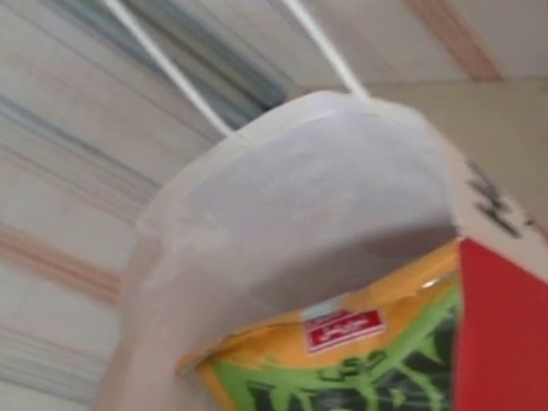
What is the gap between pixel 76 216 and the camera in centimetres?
65.2

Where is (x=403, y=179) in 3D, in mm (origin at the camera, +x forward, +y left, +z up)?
(249, -49, 9)

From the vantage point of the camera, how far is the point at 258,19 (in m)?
0.603

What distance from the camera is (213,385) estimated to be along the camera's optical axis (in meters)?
0.272

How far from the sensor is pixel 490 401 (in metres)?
0.136

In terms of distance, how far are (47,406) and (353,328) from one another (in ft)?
1.665

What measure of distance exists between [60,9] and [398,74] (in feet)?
1.025

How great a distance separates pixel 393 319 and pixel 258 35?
1.471 ft

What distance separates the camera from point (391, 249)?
290 millimetres

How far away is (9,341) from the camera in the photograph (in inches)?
24.54

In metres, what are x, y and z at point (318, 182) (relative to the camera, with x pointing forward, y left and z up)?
(0.268, -0.018, 0.009)

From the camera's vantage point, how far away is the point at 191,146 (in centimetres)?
72.2

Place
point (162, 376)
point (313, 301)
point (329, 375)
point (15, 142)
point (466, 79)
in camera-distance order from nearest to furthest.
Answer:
point (329, 375)
point (162, 376)
point (313, 301)
point (466, 79)
point (15, 142)

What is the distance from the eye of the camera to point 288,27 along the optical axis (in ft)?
1.949

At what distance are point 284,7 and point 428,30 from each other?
12.6 centimetres

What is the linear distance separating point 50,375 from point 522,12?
53.1cm

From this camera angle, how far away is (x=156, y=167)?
27.56 inches

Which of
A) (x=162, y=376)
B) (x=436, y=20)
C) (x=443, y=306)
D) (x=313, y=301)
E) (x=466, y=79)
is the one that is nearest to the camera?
(x=443, y=306)

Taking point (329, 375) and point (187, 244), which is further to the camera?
point (187, 244)

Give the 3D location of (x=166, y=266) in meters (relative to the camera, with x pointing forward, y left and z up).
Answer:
(0.272, 0.045, -0.026)

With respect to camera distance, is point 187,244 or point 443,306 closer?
point 443,306

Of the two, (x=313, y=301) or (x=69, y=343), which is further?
(x=69, y=343)

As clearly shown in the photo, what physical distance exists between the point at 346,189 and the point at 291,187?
0.073 ft
